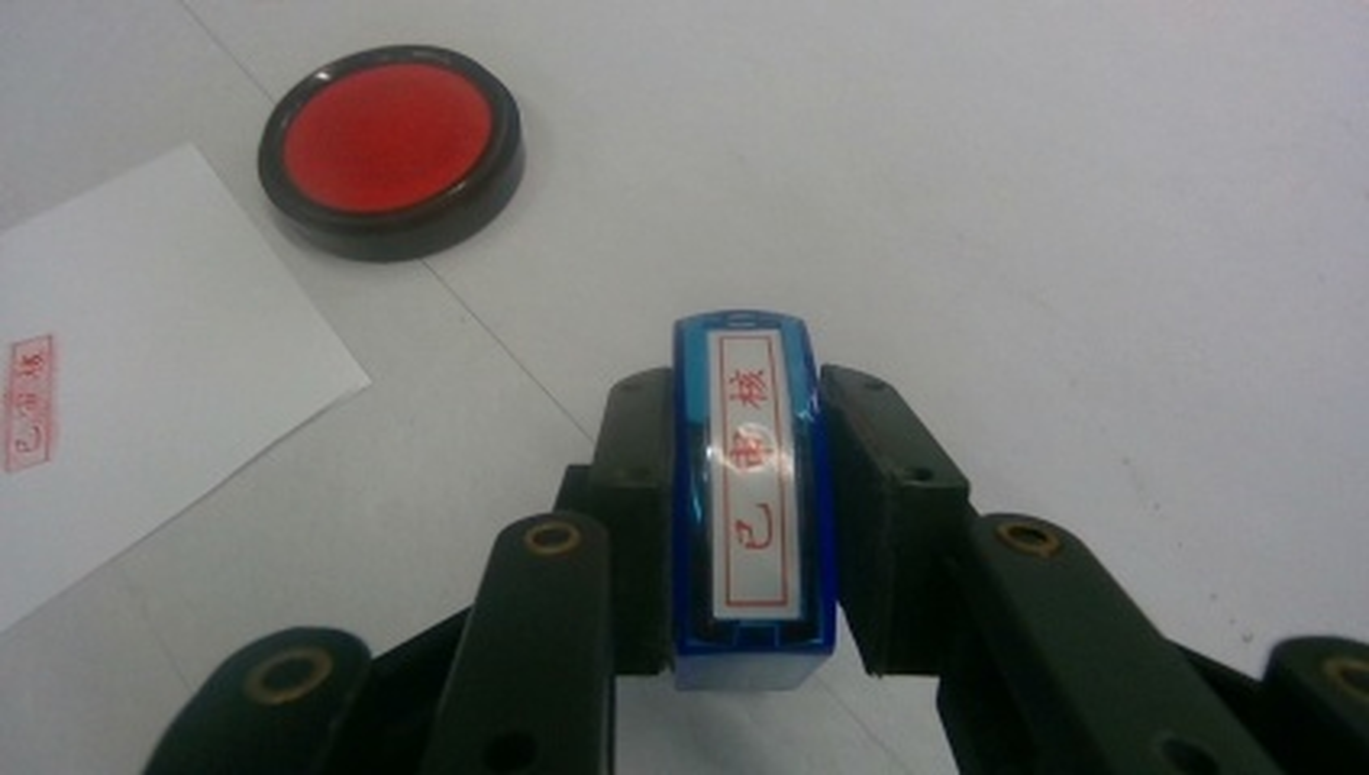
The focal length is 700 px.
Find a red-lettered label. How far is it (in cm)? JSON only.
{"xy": [757, 569], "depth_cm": 8.0}
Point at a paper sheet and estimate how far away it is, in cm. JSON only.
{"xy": [172, 363], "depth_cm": 16.9}
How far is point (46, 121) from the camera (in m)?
0.205
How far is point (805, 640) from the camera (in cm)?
8.0
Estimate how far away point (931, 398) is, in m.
0.167
